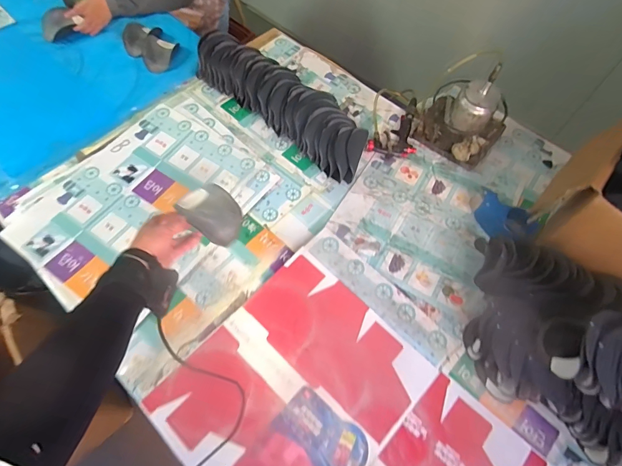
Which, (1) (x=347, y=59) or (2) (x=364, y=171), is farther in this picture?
(1) (x=347, y=59)

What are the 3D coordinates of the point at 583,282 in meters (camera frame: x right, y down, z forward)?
(0.536, 0.097, 0.714)

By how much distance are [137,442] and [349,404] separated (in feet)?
3.31

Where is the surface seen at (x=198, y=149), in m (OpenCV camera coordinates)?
(-0.320, -0.236, 1.027)

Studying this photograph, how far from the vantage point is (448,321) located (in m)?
0.82

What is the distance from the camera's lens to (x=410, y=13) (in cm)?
219.7

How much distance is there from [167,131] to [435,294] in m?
0.86

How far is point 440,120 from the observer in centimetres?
104.2

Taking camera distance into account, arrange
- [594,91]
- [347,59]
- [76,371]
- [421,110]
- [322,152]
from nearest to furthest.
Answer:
[76,371] < [322,152] < [421,110] < [594,91] < [347,59]

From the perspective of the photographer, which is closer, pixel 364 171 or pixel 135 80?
pixel 364 171

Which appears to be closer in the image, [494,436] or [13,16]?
[494,436]

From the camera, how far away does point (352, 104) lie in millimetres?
1135

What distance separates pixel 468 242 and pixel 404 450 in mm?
509

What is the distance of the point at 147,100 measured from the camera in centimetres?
112.7

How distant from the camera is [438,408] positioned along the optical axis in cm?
73.0

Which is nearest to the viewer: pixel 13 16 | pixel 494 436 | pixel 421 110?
pixel 494 436

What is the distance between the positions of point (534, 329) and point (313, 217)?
53.6 cm

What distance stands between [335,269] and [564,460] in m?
0.58

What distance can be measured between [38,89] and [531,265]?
145.2 cm

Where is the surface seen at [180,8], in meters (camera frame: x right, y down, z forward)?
(-0.516, -0.890, 1.436)

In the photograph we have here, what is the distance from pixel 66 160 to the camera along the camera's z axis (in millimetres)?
1012

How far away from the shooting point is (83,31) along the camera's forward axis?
1252mm

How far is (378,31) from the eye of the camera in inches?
94.52
